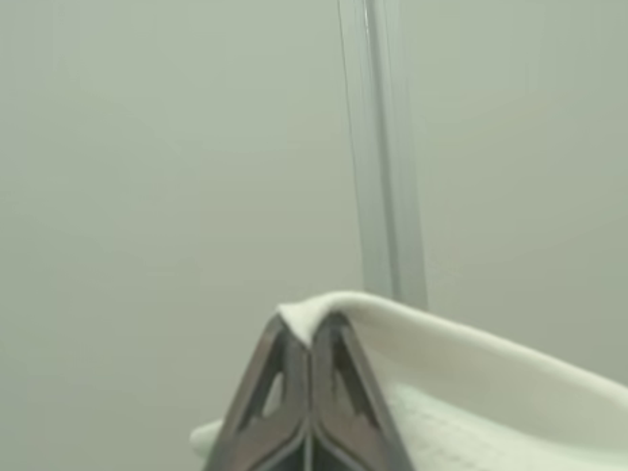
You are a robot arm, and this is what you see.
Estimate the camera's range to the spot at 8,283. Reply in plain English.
Looking through the camera, the spot at 8,283 is about 0.615 meters away.

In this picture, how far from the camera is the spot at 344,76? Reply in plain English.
From the lens, the spot at 344,76 is about 0.742 meters away.

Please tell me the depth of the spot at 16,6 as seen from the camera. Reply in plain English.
The distance between the lens and the spot at 16,6 is 0.665 meters.

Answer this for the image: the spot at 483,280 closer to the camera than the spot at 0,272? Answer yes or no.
no

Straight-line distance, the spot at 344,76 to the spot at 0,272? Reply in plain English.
distance from the spot at 344,76 to the spot at 0,272 is roughly 0.412 meters

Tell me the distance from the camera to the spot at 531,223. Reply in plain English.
Measured from the camera, the spot at 531,223 is 0.775 meters away.

